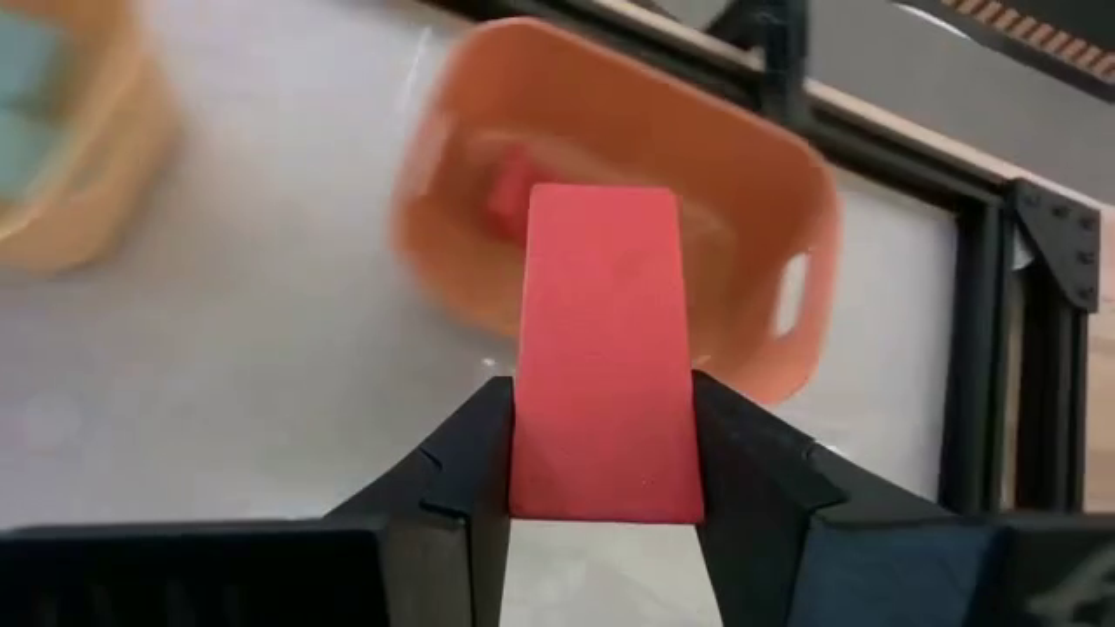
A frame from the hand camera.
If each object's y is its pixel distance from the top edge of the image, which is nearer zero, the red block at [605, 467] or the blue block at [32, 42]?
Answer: the blue block
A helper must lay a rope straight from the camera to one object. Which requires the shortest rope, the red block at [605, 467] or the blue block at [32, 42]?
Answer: the red block
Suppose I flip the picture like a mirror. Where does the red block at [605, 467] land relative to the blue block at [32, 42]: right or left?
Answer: left
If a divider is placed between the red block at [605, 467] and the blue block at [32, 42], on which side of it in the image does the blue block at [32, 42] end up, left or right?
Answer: left
